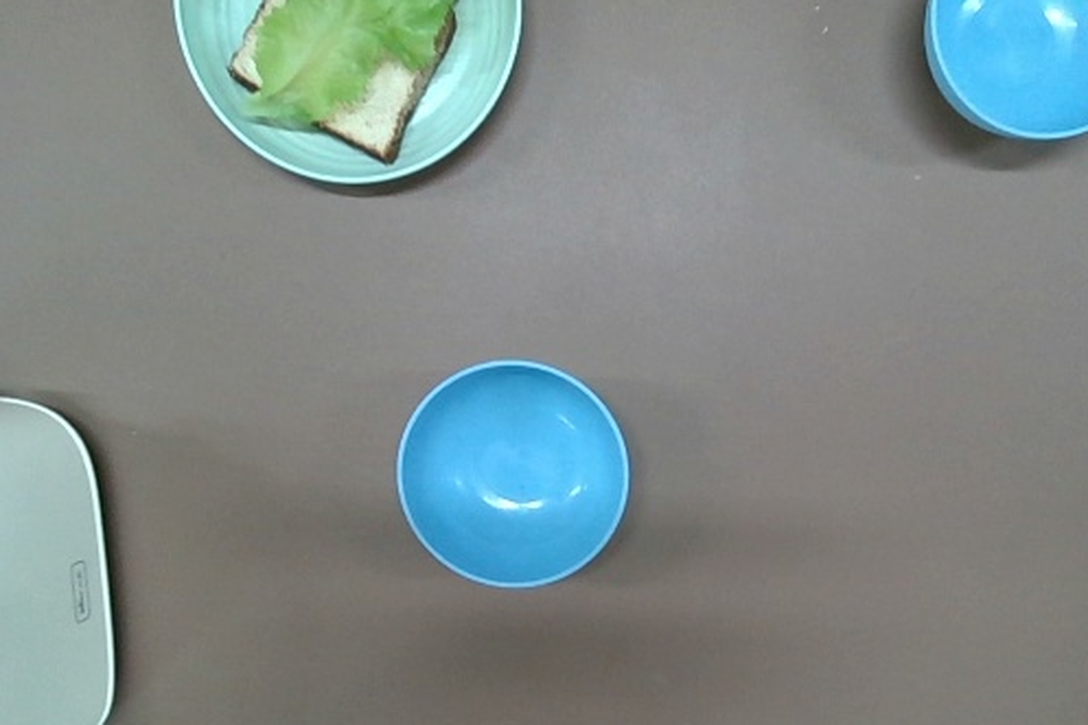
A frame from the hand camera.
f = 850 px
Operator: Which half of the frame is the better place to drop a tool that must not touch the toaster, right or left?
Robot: Right
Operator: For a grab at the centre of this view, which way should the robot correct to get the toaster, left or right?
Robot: Left
